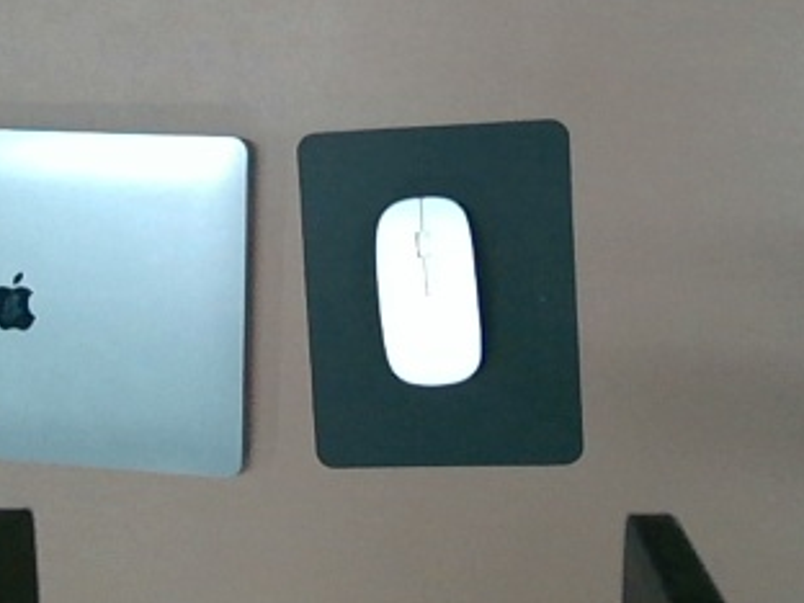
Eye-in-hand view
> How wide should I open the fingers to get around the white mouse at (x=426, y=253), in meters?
0.056 m
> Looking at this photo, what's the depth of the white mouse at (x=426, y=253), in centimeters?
58.7 cm
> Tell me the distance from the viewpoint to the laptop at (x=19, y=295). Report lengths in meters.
0.631 m
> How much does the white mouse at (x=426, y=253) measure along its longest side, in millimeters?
113 mm
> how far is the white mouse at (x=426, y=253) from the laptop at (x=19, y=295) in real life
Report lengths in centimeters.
26.1 cm
